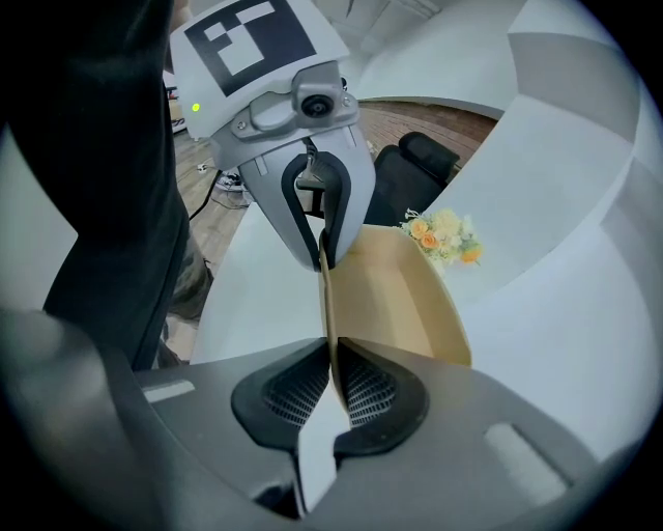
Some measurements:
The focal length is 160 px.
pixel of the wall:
(329,310)
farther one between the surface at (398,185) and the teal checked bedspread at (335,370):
no teal checked bedspread visible
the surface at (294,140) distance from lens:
8.8 centimetres
